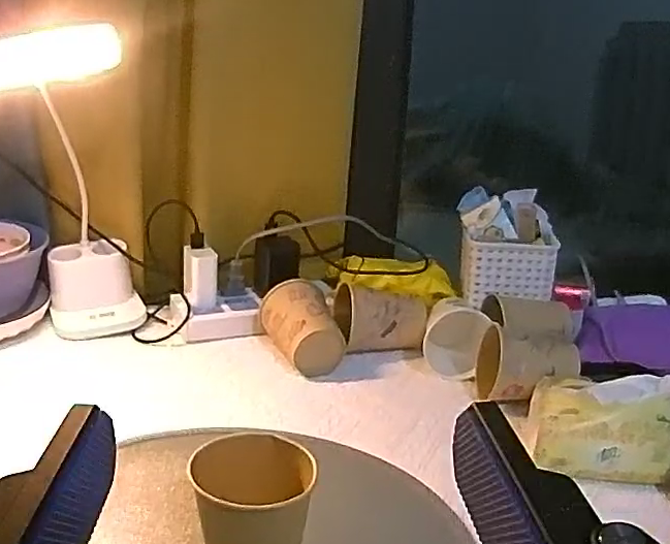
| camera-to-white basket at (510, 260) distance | 65 cm |
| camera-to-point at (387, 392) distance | 57 cm |
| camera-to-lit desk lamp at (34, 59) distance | 46 cm |
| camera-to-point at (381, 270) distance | 66 cm |
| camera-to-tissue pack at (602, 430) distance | 44 cm |
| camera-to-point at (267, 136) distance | 66 cm |
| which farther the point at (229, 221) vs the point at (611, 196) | the point at (611, 196) |
